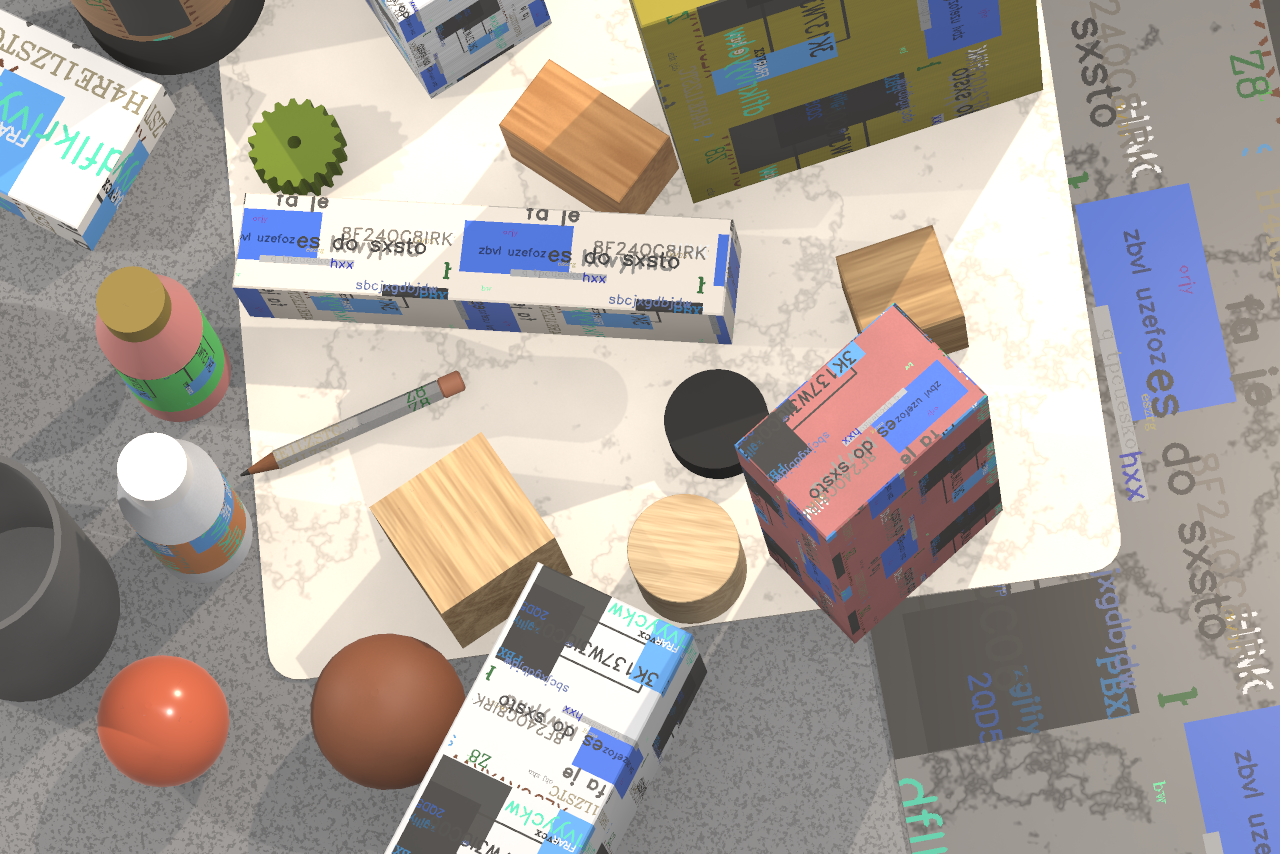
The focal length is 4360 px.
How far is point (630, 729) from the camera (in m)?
1.809
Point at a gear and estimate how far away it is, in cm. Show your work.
Location: (297, 148)
Opposite edges: (275, 104), (320, 194)
Size in the image = sqrt((320 - 275)^2 + (194 - 104)^2) = 101 px
Real size ≈ 4.6 cm
Distance = focal length * real size / size in the image = 4360 * 4.6 / 101 = 198.6 cm
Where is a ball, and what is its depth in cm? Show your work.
Location: (385, 709)
Opposite edges: (345, 776), (417, 639)
Size in the image = sqrt((417 - 345)^2 + (776 - 639)^2) = 155 px
Real size ≈ 6.5 cm
Distance = focal length * real size / size in the image = 4360 * 6.5 / 155 = 182.8 cm
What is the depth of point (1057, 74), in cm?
271.2
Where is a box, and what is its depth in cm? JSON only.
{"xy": [873, 472], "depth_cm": 173.0}
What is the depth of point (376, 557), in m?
1.913
